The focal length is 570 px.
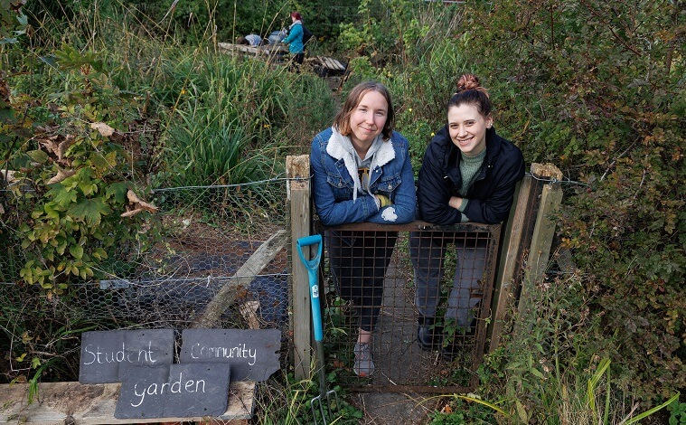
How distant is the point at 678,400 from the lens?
282 cm

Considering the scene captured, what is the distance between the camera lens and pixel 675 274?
264 centimetres

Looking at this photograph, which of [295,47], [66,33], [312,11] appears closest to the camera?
[66,33]

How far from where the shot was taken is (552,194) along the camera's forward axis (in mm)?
2738

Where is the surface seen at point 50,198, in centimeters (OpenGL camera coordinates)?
(-145, 7, -283)

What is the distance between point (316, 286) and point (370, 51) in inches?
242

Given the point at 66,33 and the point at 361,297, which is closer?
the point at 361,297

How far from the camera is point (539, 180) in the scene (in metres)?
2.77

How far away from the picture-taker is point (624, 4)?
2.71 metres

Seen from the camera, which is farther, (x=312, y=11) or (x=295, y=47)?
(x=312, y=11)

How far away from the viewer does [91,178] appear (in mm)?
2717

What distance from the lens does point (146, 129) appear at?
114 inches

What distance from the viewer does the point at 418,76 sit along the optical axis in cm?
604

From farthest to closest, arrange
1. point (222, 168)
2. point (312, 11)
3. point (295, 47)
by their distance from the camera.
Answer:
point (312, 11), point (295, 47), point (222, 168)

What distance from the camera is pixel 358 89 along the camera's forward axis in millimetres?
2914

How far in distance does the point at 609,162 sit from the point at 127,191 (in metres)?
2.36

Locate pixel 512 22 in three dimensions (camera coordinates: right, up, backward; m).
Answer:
(0.97, 1.09, -3.26)

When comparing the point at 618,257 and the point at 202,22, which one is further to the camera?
the point at 202,22

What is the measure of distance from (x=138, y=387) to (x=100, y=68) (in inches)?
63.2

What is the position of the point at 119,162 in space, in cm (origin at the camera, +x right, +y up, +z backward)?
(-110, 25, -282)

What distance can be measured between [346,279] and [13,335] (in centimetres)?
173

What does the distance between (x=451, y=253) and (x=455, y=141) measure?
1.16m

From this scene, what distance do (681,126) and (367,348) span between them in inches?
77.5
